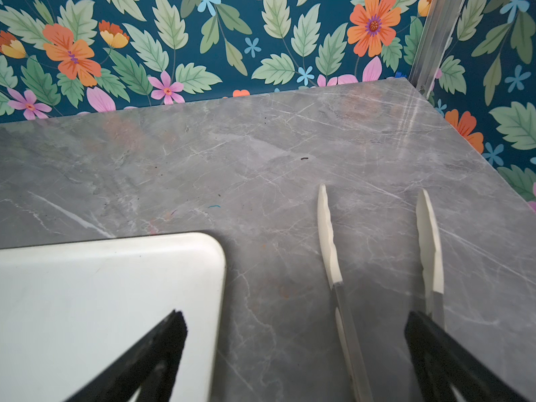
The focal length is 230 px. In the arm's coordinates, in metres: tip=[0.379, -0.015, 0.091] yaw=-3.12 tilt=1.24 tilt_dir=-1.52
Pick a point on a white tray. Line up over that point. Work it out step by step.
White tray: at (57, 306)
Spot straight below the gripper: (300, 362)
Offset right in the picture ~ -0.193 m
Offset up in the picture ~ 0.036 m
Picture right, in the arm's axes = (cos(yaw), sin(yaw)) = (cos(-3.12), sin(-3.12)) = (-1.000, -0.022)
Picture up, in the arm's axes = (-sin(yaw), cos(yaw)) = (0.022, -1.000)
Move = offset right * picture right + offset up * picture up = -0.193 * (-1.000, -0.022) + 0.036 * (0.022, -1.000) = (0.194, -0.032) m
Target = tip + move = (0.379, -0.015) + (0.194, -0.032) = (0.573, -0.047) m
Distance to move = sqrt(0.194**2 + (-0.032)**2) = 0.197 m
Already lined up (within 0.02 m)? 0.197 >= 0.02, so no
